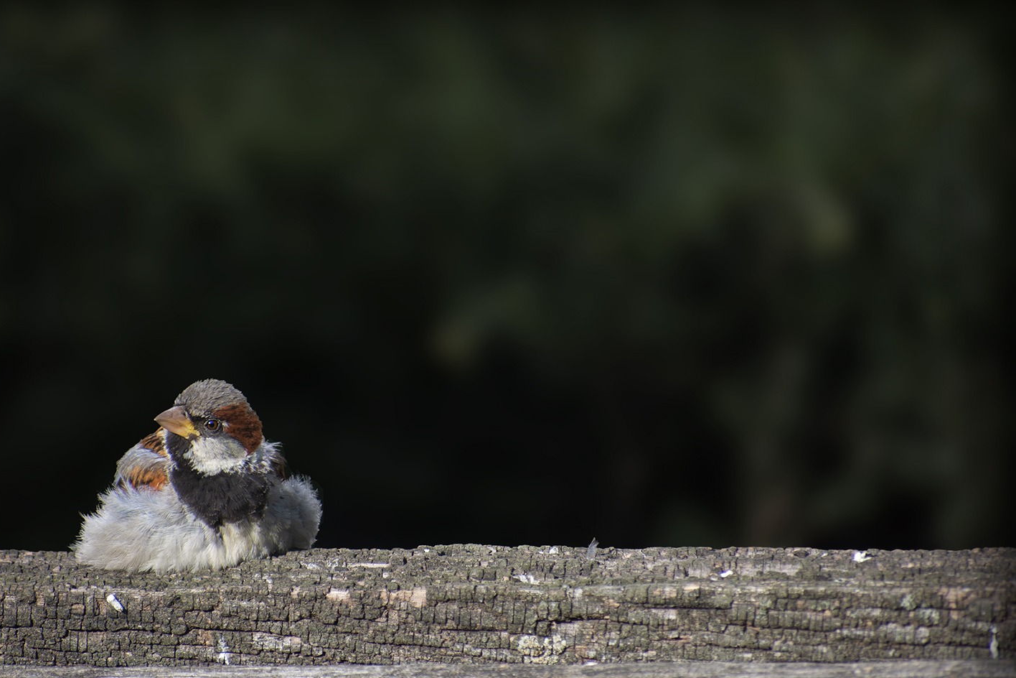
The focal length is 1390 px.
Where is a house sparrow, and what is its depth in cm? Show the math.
Pixel: (200, 493)
Endpoints: (72, 546), (285, 464)
Apparent span = sqrt((285 - 72)^2 + (546 - 464)^2) = 228 px
Actual span: about 6.2 cm
Distance = focal length * actual span / apparent span = 1390 * 6.2 / 228 = 37.8 cm
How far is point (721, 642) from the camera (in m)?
0.281
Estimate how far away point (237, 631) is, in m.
0.286
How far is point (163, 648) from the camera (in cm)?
28.5
